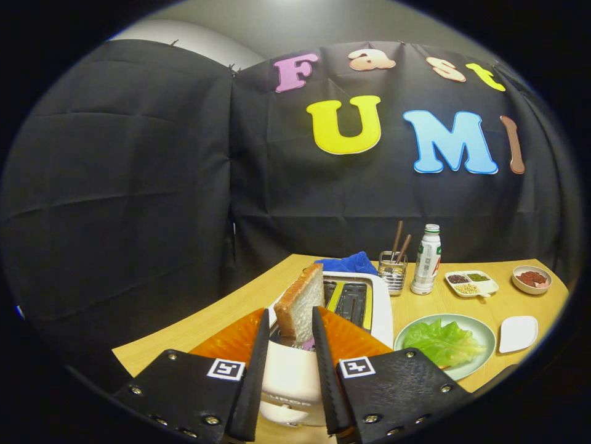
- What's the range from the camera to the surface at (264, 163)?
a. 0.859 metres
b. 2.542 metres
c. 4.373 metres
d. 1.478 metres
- a. 0.859 metres
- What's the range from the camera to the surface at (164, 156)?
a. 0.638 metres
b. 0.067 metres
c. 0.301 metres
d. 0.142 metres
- a. 0.638 metres
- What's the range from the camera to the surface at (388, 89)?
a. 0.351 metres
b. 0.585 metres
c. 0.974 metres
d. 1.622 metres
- b. 0.585 metres
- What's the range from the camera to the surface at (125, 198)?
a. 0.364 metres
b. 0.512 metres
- b. 0.512 metres
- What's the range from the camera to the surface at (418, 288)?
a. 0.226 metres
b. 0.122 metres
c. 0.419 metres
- c. 0.419 metres
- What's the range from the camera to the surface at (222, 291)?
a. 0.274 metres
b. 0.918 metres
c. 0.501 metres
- b. 0.918 metres
